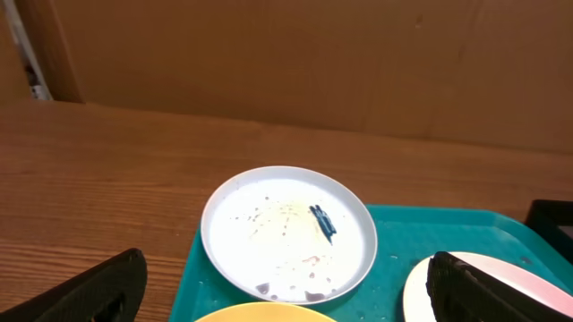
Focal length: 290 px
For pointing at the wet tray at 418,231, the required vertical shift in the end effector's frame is down.
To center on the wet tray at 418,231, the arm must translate right.
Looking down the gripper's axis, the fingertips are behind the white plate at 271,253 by 16 cm.
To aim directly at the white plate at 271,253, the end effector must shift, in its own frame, down.
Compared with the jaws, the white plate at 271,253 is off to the left.
